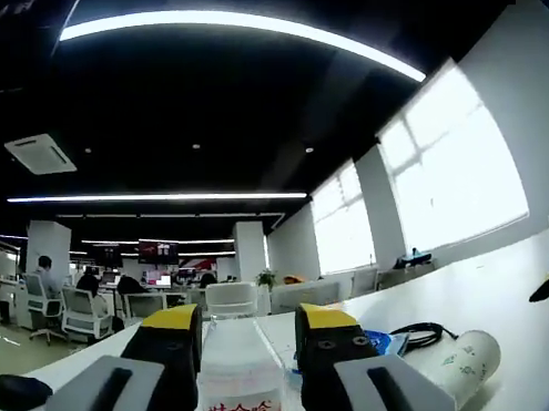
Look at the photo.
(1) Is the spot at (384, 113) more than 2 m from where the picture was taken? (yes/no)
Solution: yes
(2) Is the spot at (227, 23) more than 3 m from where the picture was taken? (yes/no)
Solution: no
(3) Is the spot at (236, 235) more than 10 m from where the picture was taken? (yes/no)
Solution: no
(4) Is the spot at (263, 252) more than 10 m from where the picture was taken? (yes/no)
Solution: no
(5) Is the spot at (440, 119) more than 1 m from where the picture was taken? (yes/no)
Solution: yes
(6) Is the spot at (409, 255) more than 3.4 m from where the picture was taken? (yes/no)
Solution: no
